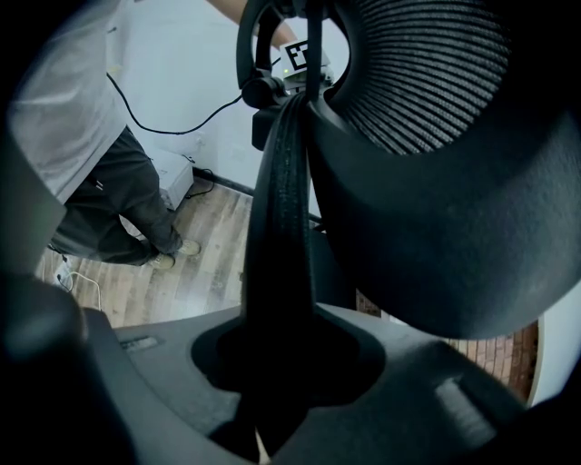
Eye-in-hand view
Query: So how far away from us is the spot at (251, 168) in this picture? No need to be exact. Don't use digits.
Result: Nine hundred eighty-four millimetres.
Query: Is the gap between the camera and the spot at (200, 311) smaller than 390 millimetres?
Result: No.
Query: From the viewpoint of this shot, is the spot at (194, 243) under 2000 millimetres away?
Result: Yes.
Query: distance camera the spot at (213, 197)
No need to be exact. Don't use digits.
Result: One thousand sixty-one millimetres.
Query: How long would a straight line from the spot at (213, 197) to the spot at (205, 130) be? No need to be exact. Don't use digits.
Result: Five hundred thirty-three millimetres.
Query: what is the distance from camera to the spot at (240, 238) minus the distance to the spot at (205, 130)
No need to be exact. Don't use digits.
Result: Three hundred fifty-six millimetres.
Query: From where this photo was taken, how far away is the spot at (186, 227)? No need to be exact. Don't use digits.
Result: Eight hundred seventy-five millimetres.
